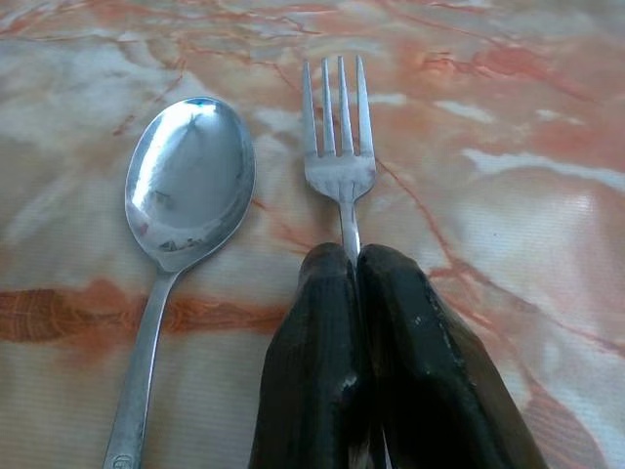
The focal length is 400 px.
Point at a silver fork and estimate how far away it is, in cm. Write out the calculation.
Pixel: (344, 178)
Endpoints: (305, 164), (374, 160)
Size in pixels = sqrt((374 - 305)^2 + (164 - 160)^2) = 69 px
Actual size ≈ 2.5 cm
Depth = focal length * actual size / size in pixels = 400 * 2.5 / 69 = 14.5 cm
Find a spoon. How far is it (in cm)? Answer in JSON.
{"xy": [191, 171], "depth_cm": 12.4}
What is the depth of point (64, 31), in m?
0.209
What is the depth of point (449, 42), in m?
0.195
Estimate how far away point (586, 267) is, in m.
0.118
